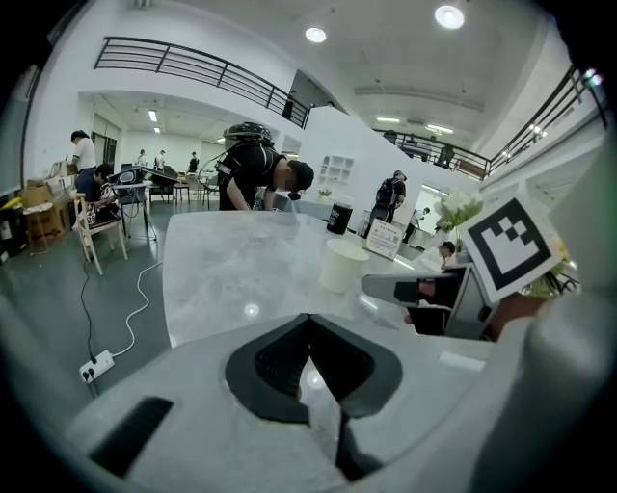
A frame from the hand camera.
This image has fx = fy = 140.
Which has the lower depth value, pixel (x=282, y=331) or pixel (x=197, y=200)?
Answer: Pixel (x=282, y=331).
How far away does pixel (x=313, y=269) sit from the point where this was shot?
Answer: 0.290 meters.
I'd like the distance from the camera to pixel (x=322, y=325).
Answer: 0.085 meters.
Please give distance of pixel (x=400, y=297) from pixel (x=343, y=168).
Answer: 4.007 meters.
